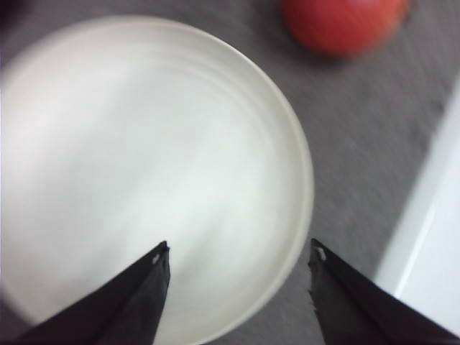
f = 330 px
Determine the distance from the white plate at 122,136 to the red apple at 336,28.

Around 6.3 in.

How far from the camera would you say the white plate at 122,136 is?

Around 9.0 in.

